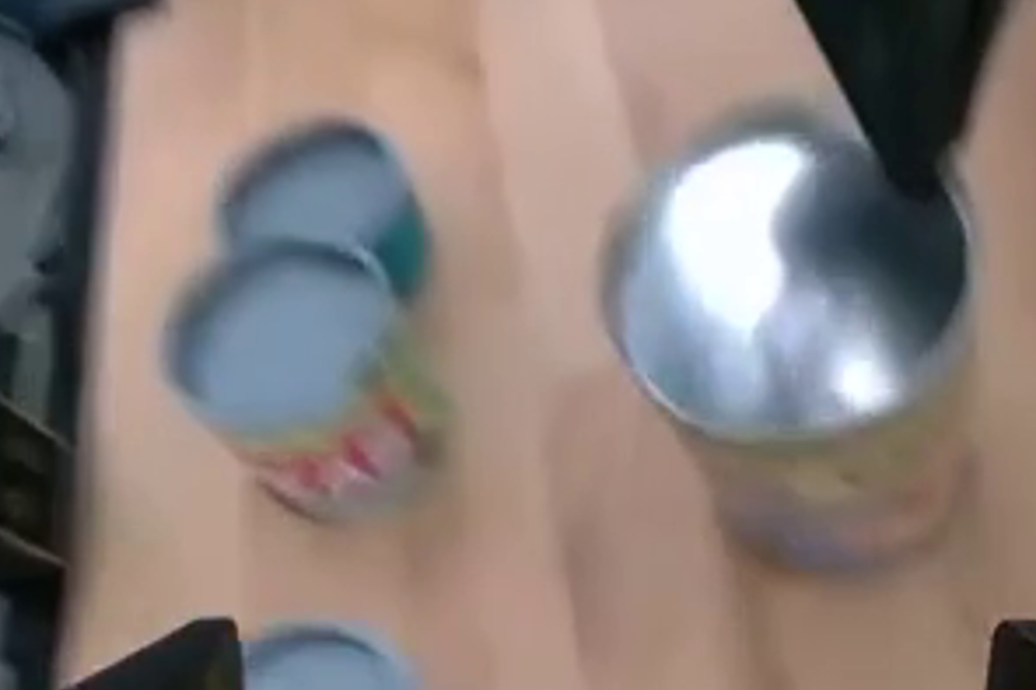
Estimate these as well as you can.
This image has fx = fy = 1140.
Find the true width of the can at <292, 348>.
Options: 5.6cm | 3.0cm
5.6cm

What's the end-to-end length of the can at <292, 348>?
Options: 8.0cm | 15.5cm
8.0cm

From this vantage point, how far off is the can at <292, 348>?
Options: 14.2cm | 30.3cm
30.3cm

